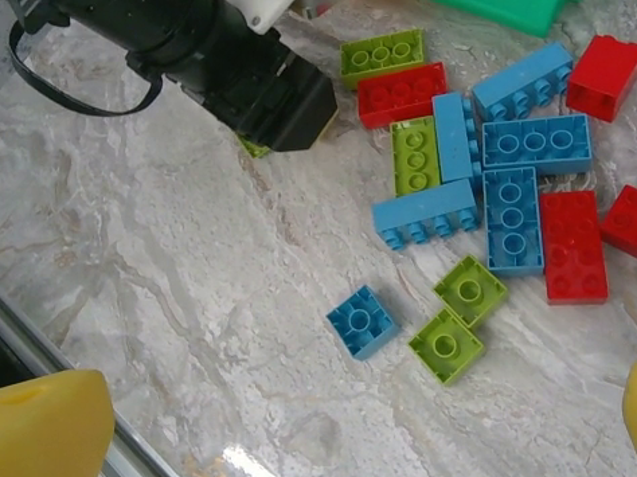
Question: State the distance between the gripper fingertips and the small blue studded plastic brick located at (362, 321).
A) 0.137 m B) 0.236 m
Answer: B)

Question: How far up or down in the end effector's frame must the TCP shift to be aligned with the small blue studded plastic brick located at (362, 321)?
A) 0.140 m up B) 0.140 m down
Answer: B)

